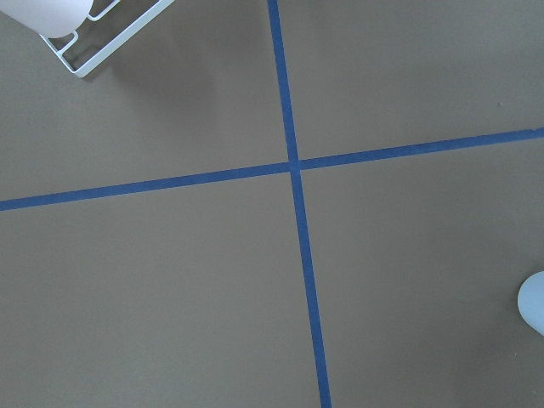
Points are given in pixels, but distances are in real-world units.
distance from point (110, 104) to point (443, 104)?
Just about 33.1 cm.

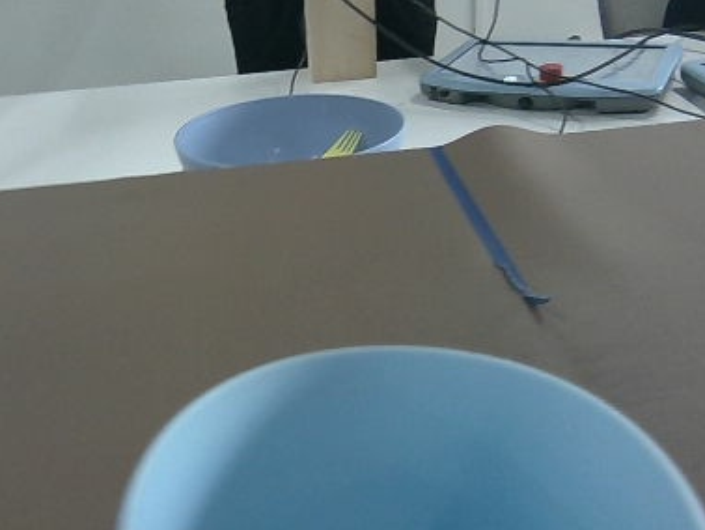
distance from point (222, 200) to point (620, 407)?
Just about 31.4 cm.

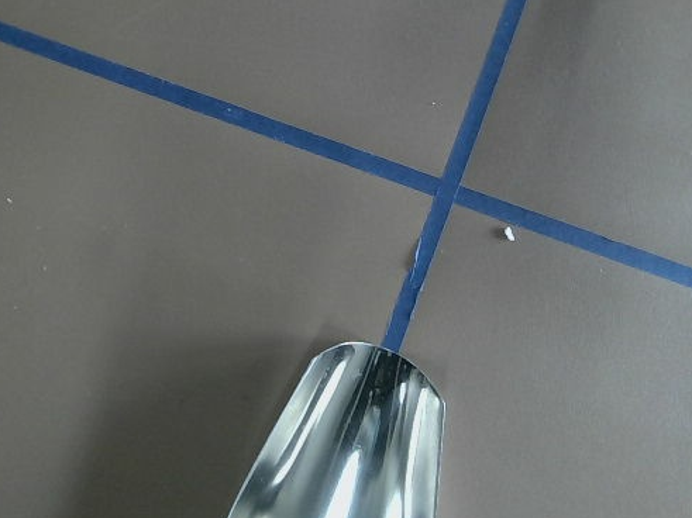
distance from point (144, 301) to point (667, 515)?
Just about 29.4 cm.

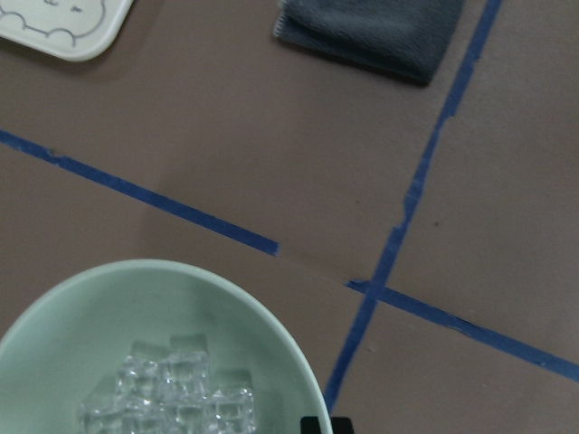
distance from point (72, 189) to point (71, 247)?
Just about 4.4 cm.

